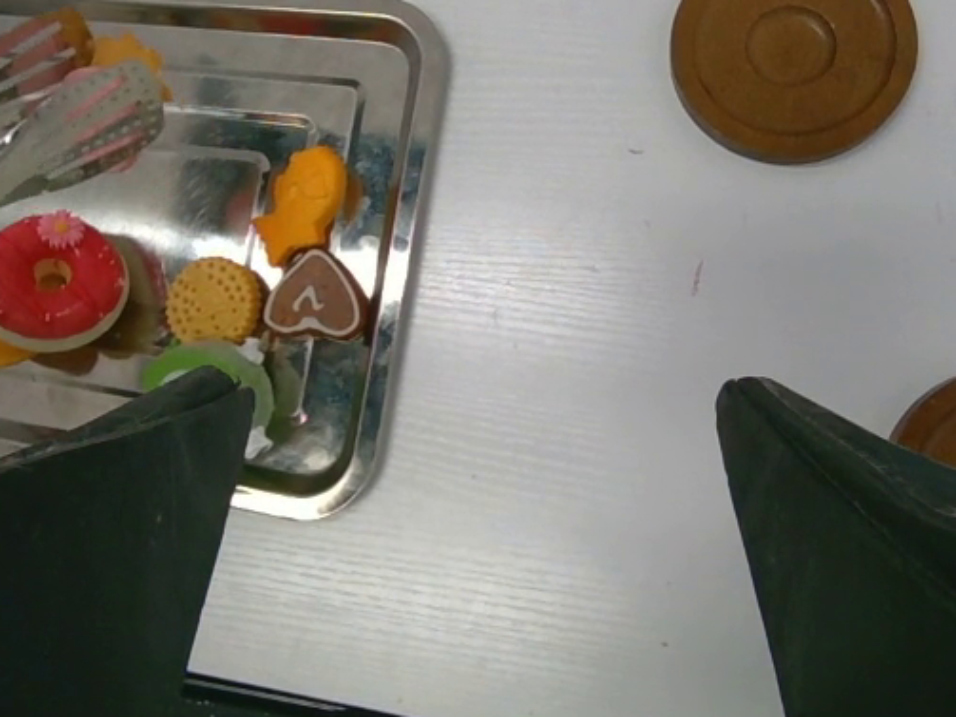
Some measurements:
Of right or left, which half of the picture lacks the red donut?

right

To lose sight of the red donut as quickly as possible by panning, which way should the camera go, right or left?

right

